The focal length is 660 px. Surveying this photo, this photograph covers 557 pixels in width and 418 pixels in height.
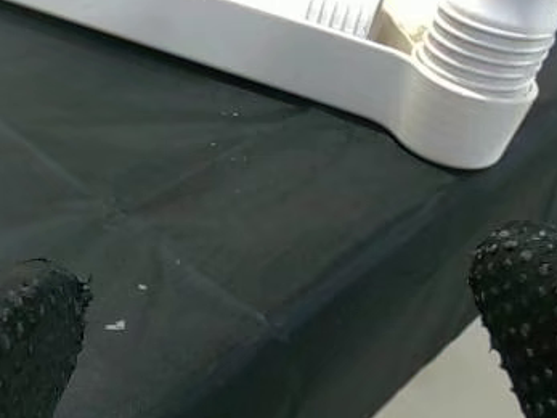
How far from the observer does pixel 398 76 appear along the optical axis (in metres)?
0.309

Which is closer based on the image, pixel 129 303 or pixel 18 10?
pixel 129 303

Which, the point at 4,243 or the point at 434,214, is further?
the point at 434,214

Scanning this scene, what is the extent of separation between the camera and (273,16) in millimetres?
313

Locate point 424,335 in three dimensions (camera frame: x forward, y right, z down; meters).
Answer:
(0.309, 0.067, 0.059)

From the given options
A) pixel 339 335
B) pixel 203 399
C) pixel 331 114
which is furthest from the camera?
pixel 331 114

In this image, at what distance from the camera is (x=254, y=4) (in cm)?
31.3

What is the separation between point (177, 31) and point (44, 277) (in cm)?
26.3

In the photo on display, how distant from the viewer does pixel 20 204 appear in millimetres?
238

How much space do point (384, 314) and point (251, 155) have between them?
8.9 cm

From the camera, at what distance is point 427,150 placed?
1.023 feet

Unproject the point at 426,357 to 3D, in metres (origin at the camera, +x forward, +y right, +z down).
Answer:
(0.319, 0.070, 0.072)

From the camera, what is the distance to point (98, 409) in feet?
0.594

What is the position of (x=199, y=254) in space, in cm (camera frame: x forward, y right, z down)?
(23.7, -2.9, 1.7)

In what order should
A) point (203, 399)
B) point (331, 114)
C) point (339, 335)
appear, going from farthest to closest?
point (331, 114), point (339, 335), point (203, 399)

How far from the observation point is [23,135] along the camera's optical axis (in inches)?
10.65

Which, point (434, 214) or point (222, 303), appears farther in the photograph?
point (434, 214)

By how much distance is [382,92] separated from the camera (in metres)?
0.318

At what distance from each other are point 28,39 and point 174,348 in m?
0.207

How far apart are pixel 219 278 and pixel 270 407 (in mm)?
47

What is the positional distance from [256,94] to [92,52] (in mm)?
87

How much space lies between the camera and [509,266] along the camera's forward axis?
0.315 ft
